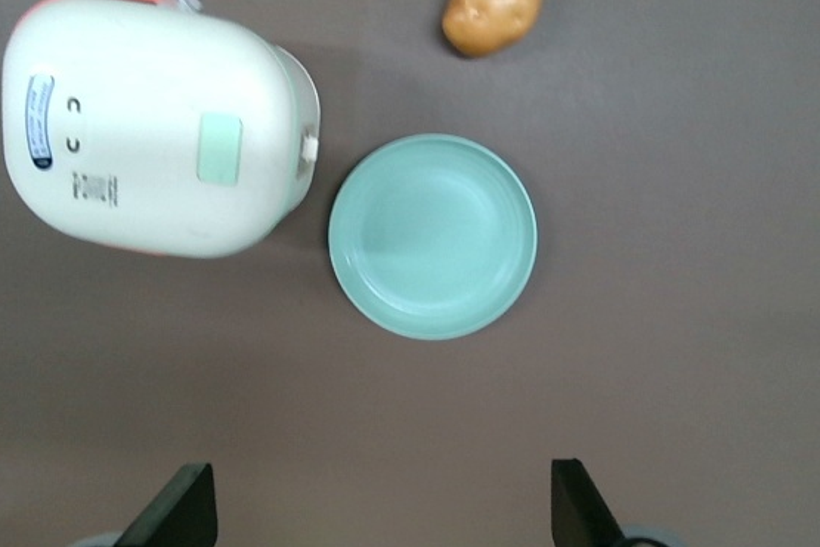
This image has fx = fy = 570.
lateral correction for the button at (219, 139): 12.2 cm left.
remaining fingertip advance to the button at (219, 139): 22.0 cm.
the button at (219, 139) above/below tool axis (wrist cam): 10.2 cm up.
